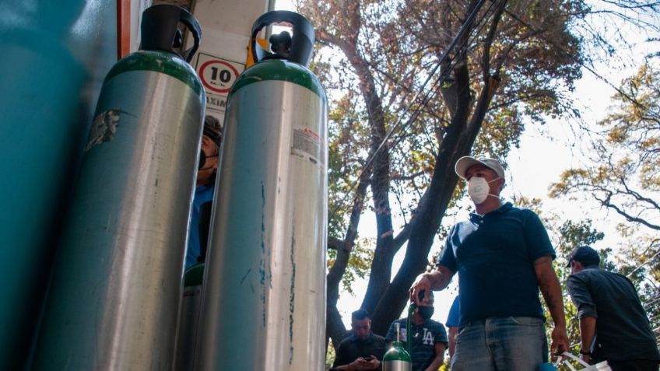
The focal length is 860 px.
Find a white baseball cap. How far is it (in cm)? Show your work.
Location: (479, 161)
Endpoints: (456, 164), (503, 169)
Size in the image = sqrt((503 - 456)^2 + (169 - 164)^2) = 47 px
True size: about 22.9 cm
Depth = focal length * true size / size in the image = 860 * 22.9 / 47 = 419.0 cm
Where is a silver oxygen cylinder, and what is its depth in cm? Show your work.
Location: (129, 214)
Endpoints: (95, 369), (173, 8)
Size in the image = sqrt((173 - 95)^2 + (369 - 8)^2) = 369 px
True size: about 83.4 cm
Depth = focal length * true size / size in the image = 860 * 83.4 / 369 = 194.4 cm
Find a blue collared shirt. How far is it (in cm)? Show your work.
Location: (497, 263)
Endpoints: (488, 317), (508, 202)
Size in the image = sqrt((508 - 488)^2 + (317 - 202)^2) = 117 px
True size: about 49.5 cm
Depth = focal length * true size / size in the image = 860 * 49.5 / 117 = 363.8 cm
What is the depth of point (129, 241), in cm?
191.5
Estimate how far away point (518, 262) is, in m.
3.61
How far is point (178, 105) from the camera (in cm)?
208.7
